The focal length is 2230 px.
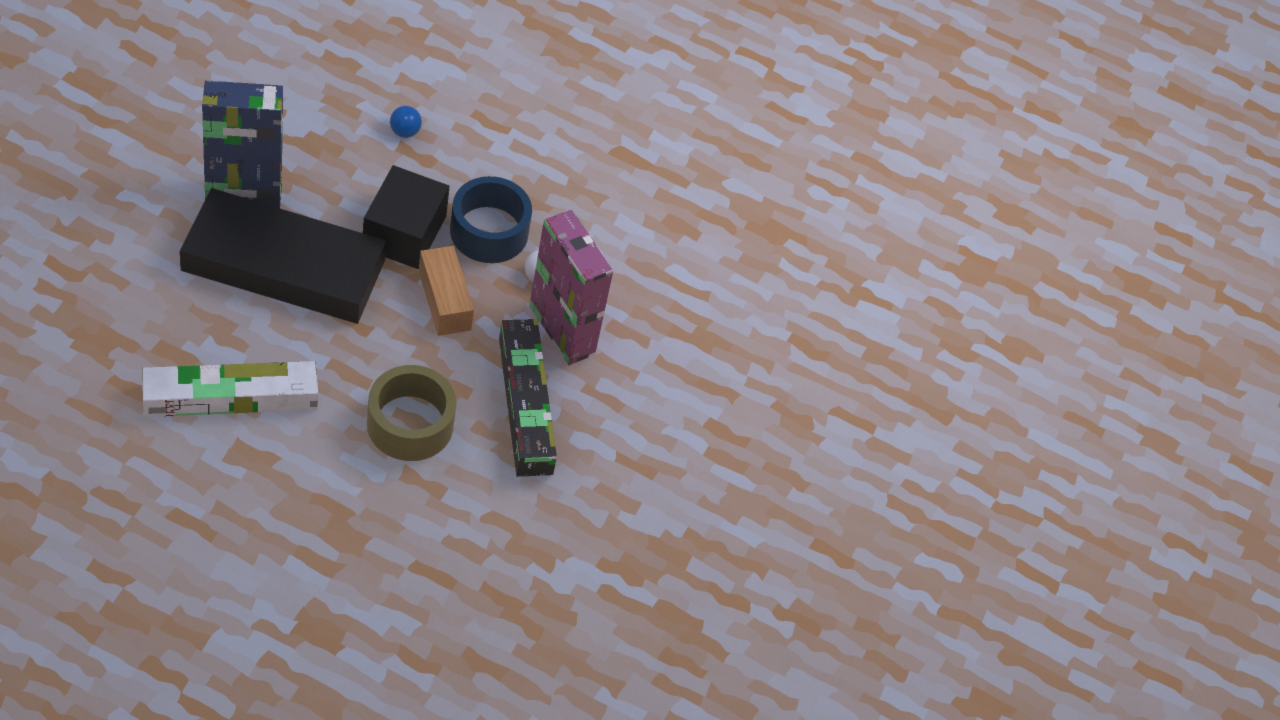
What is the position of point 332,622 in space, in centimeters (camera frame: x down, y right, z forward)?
(28.1, -32.9, 239.1)

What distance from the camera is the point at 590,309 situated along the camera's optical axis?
2542mm

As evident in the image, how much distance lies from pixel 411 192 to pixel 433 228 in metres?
0.050

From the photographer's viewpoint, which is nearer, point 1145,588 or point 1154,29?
point 1145,588

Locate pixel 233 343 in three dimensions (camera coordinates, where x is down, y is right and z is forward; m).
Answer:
(-0.019, -0.468, 2.574)

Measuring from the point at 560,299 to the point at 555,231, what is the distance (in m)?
0.091

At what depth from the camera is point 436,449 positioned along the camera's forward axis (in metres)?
2.518

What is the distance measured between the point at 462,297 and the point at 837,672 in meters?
0.614

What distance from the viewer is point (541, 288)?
2607 mm

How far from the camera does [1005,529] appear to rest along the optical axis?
101.48 inches

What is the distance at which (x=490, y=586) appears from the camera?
2.442 m

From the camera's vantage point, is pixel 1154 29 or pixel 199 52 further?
pixel 1154 29

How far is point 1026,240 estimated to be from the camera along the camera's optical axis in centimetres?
282.9

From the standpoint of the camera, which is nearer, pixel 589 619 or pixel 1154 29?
pixel 589 619

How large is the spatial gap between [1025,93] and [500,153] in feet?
2.355

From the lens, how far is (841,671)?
2.443 metres

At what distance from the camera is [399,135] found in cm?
276.5
